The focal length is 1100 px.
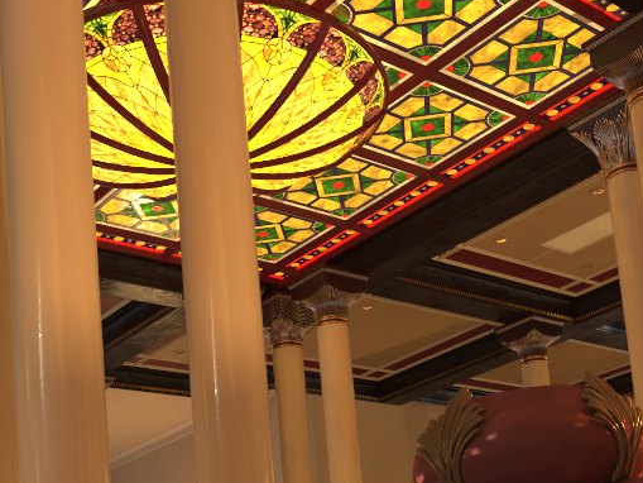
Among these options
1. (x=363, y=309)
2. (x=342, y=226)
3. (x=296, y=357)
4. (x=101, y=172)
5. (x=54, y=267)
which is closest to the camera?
(x=54, y=267)

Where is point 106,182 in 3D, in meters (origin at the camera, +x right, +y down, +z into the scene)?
(-1.84, -0.46, 9.96)

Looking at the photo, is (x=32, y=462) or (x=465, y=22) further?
(x=465, y=22)

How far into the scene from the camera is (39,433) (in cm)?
432

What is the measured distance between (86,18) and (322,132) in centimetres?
203

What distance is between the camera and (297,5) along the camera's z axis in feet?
27.6

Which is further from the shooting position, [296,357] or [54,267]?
[296,357]

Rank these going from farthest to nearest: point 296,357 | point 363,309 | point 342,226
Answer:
point 363,309 > point 296,357 > point 342,226

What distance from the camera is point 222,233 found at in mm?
5203

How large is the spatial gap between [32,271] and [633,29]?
5361 mm

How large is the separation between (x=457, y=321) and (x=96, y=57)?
25.8 feet

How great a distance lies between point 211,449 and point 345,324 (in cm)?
744

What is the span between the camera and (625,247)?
919cm

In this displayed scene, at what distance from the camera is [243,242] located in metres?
5.23

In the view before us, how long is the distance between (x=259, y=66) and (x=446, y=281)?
5365 millimetres

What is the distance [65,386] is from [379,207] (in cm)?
741

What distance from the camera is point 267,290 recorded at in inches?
522

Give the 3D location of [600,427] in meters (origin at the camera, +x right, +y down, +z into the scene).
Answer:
(0.31, 0.20, 1.21)

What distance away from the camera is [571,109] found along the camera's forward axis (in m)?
10.2

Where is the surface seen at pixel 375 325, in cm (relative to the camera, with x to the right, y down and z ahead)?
(73, 110, 1502)

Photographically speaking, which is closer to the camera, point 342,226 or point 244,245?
point 244,245

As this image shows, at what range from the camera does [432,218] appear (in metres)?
11.7

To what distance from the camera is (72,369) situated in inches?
174
